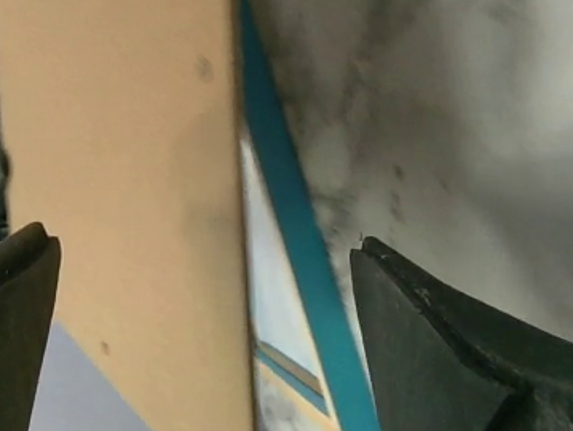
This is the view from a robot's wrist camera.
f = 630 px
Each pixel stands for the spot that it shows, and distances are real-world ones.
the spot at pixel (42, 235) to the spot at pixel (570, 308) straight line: 0.117 m
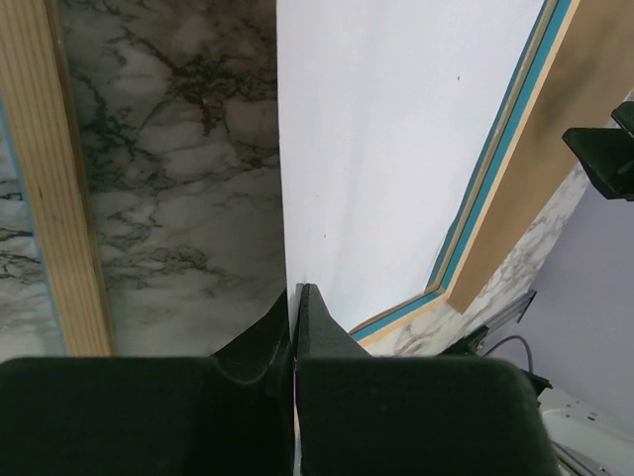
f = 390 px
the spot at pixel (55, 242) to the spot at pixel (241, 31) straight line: 0.104 m
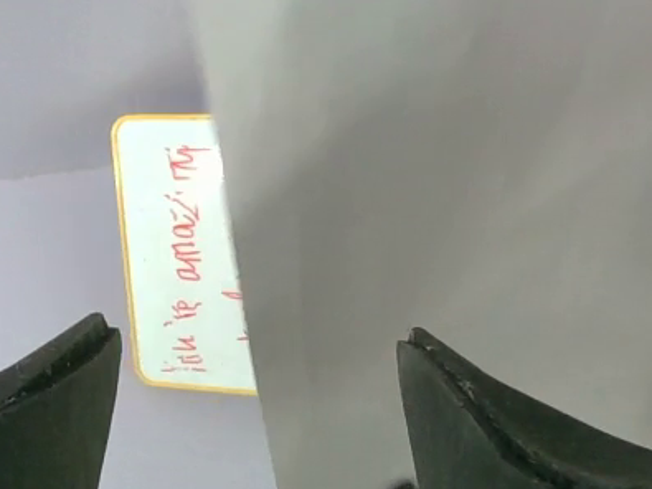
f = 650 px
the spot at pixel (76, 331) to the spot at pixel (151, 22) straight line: 0.550 m
